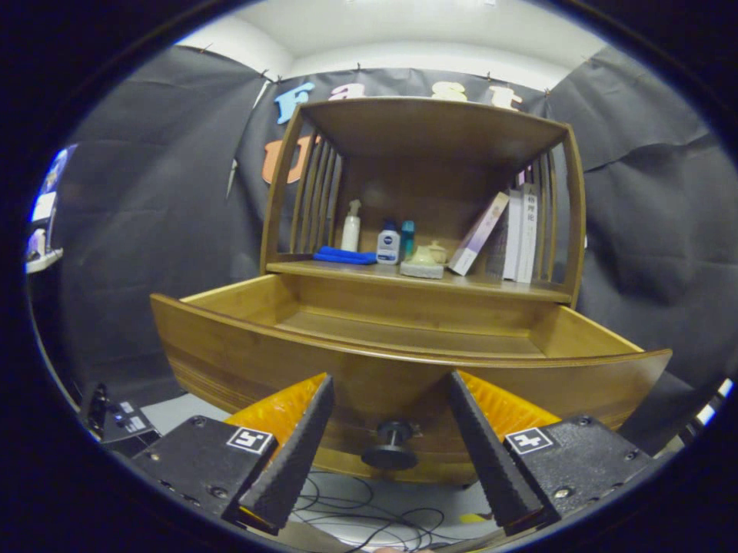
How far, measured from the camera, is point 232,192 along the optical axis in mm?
1092

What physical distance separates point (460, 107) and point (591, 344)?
50.4 centimetres

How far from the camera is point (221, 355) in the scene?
0.554 feet

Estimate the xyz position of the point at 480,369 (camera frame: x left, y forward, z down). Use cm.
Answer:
(-6.5, 12.6, 6.4)

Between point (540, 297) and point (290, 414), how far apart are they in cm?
38.3

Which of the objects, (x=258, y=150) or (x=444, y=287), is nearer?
(x=444, y=287)

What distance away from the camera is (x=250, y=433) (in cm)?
6.6

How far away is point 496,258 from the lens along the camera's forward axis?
56.5cm

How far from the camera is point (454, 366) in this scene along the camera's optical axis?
130mm

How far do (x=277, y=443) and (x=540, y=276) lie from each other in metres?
0.56

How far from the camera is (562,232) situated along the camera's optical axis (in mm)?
843

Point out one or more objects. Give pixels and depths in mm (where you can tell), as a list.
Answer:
- small block (422,269): 391 mm
- blue cloth (345,255): 597 mm
- knob (390,445)

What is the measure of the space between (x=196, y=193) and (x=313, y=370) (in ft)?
3.93

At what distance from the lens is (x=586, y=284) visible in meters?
0.74

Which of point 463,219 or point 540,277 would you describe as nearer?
point 540,277

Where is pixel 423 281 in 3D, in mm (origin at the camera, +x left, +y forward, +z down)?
(-81, 360, 8)

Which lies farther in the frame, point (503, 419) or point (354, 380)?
point (354, 380)

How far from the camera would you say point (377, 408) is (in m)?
0.15
